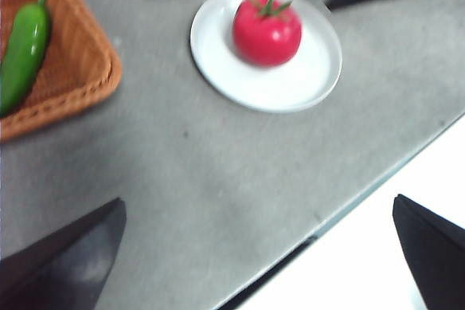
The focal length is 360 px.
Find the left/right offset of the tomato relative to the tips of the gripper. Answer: 5 millimeters right
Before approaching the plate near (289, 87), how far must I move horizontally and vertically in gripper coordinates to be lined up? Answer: 33 millimeters right / 43 millimeters down
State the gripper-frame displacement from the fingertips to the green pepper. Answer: 218 millimeters left / 8 millimeters up / 227 millimeters forward
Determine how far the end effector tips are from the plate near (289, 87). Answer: 314 millimeters
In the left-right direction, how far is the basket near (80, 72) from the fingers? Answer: 177 millimeters left
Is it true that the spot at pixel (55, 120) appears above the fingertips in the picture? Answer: yes
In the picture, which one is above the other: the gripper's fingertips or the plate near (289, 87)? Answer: the plate near (289, 87)
